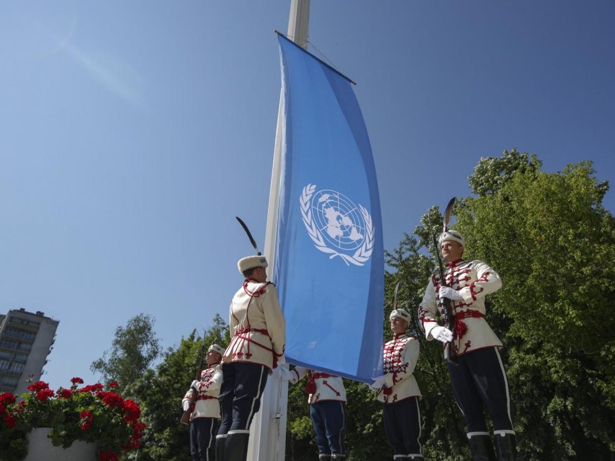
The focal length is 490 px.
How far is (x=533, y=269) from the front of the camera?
1555 centimetres

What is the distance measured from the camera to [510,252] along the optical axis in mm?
16465

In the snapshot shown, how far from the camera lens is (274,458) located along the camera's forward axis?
20.0ft

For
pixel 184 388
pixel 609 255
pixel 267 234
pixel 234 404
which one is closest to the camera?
pixel 234 404

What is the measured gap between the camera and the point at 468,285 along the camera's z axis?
4.44 m

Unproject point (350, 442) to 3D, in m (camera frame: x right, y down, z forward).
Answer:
(1.82, 8.96, 20.58)

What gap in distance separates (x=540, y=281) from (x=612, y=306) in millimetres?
2068

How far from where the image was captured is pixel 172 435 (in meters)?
22.4

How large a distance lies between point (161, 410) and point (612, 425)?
18.8 m

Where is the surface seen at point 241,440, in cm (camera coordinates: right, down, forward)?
(-53, 170, 401)

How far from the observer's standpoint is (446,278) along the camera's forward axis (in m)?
4.72

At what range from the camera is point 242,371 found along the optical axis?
14.0 feet

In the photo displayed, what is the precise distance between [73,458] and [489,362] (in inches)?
154

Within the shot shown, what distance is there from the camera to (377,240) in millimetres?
6992

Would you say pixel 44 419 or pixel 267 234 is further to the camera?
pixel 267 234

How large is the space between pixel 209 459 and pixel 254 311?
490cm

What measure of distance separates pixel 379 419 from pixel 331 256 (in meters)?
14.6

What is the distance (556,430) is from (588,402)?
4.73ft

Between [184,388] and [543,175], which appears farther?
[184,388]

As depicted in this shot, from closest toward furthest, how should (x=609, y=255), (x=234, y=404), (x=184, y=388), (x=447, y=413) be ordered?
(x=234, y=404)
(x=609, y=255)
(x=447, y=413)
(x=184, y=388)

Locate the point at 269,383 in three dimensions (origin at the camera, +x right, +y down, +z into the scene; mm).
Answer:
(-486, 1960, 6325)

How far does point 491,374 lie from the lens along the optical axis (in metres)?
4.13
